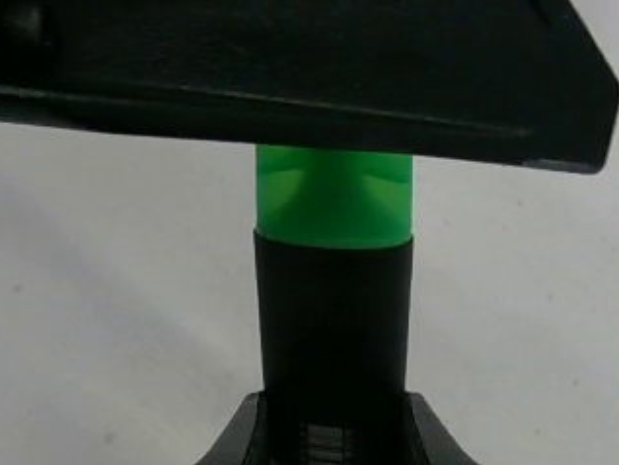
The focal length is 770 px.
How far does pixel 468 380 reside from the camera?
1.114 ft

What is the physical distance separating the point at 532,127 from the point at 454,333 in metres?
0.265

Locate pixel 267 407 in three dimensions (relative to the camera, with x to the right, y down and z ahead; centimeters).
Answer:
(-0.8, 3.2, 13.9)

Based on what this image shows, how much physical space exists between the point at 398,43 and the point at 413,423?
0.066m

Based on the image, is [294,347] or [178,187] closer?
[294,347]

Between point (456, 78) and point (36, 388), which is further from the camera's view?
point (36, 388)

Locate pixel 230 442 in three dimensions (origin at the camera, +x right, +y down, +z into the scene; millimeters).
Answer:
(-13, 34, 121)

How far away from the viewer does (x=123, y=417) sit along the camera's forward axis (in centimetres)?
33.4

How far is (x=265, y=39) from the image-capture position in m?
0.089

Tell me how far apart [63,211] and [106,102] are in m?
0.328

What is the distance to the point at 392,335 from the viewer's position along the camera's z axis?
12.9cm

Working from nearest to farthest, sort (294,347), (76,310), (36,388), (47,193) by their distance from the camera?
(294,347) → (36,388) → (76,310) → (47,193)

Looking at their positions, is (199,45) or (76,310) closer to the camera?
(199,45)

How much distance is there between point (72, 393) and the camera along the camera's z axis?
34.1 cm

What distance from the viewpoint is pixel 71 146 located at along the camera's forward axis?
422 mm

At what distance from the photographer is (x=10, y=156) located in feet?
1.375

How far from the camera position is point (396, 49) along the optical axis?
3.73 inches

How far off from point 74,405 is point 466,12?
291 millimetres

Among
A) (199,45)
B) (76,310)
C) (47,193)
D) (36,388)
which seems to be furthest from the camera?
(47,193)

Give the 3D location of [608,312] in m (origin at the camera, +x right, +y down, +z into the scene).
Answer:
(0.143, 0.038, 0.357)

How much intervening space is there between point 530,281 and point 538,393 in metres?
0.059

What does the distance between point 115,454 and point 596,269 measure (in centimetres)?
24.2

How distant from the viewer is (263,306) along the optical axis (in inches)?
5.15
